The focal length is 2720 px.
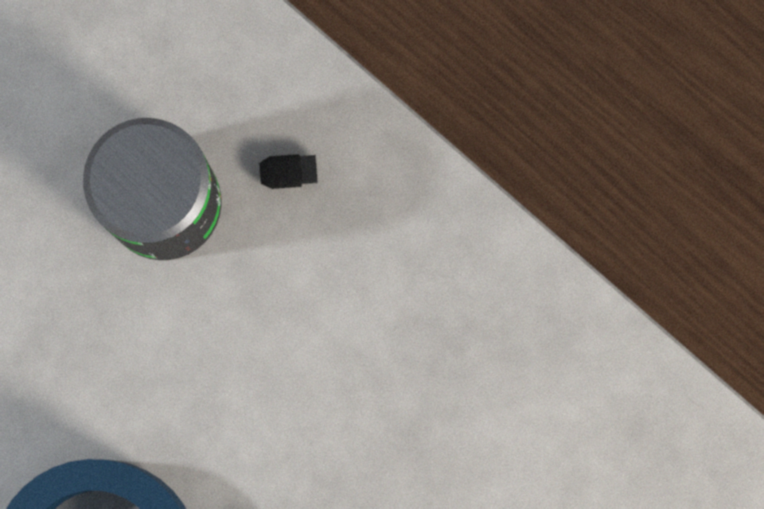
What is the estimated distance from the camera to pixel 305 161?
1.535m

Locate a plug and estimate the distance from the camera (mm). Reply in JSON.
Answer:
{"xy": [288, 171], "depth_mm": 1532}

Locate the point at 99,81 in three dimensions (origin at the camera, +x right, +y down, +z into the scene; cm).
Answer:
(-16.1, -9.8, 155.0)

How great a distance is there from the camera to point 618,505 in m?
1.530

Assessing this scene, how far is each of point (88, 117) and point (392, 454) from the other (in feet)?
0.846

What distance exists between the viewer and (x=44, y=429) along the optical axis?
5.031 feet

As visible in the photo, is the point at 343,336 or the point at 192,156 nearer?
the point at 192,156

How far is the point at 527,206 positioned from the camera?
228.6cm

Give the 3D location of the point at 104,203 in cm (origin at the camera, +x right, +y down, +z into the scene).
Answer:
(-14.5, -2.7, 142.1)

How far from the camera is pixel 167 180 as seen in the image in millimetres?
1422

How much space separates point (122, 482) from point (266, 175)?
0.629 ft

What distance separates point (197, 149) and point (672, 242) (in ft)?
3.029

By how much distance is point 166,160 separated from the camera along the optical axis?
4.670ft

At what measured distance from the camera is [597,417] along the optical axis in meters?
1.534

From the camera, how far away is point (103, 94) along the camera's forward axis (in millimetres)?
1549

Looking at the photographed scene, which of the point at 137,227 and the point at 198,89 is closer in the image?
the point at 137,227

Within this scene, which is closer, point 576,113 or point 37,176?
point 37,176

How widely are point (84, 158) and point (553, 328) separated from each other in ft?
0.927
